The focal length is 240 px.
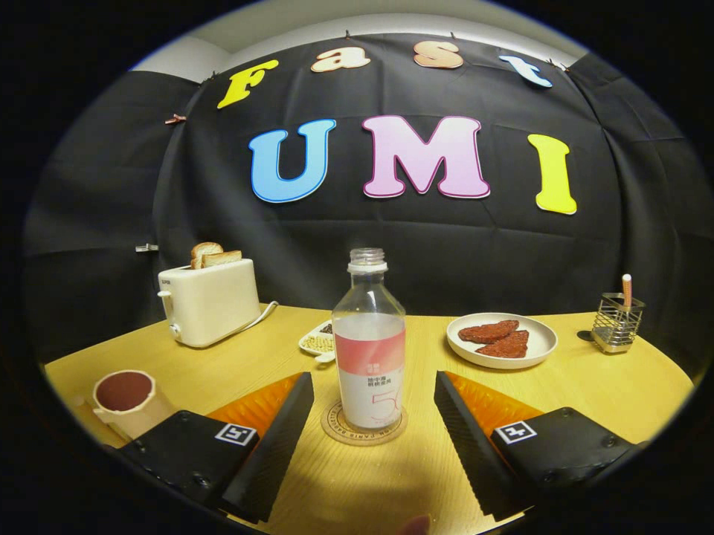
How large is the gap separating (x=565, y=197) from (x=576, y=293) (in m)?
0.34

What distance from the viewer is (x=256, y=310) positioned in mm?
553

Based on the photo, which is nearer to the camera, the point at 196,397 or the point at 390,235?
the point at 196,397

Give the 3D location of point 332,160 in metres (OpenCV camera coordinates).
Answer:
(-0.076, -0.357, 0.648)

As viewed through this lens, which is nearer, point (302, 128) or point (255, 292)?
point (255, 292)

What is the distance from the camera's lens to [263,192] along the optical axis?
2.386 feet

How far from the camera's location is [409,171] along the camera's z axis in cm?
59.8

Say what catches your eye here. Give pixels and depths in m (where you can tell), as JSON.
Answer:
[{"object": "cream cup", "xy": [128, 400]}, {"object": "round wooden coaster", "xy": [364, 428], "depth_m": 0.172}, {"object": "wooden table", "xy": [601, 386]}, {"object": "clear uncapped bottle", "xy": [369, 349]}, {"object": "cream toaster", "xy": [212, 302], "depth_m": 0.419}, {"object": "wire holder", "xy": [617, 322]}]

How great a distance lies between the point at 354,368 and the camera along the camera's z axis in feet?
0.53

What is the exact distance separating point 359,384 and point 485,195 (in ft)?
2.00

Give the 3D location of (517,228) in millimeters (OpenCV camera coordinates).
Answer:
(427, -127, 547)

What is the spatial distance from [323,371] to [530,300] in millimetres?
608

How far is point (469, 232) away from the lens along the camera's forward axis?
585 mm

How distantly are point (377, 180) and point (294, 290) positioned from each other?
44.9 cm

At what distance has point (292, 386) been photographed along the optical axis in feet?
0.40

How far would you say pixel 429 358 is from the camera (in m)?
0.31

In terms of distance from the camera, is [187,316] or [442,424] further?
[187,316]

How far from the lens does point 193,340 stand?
1.238 feet
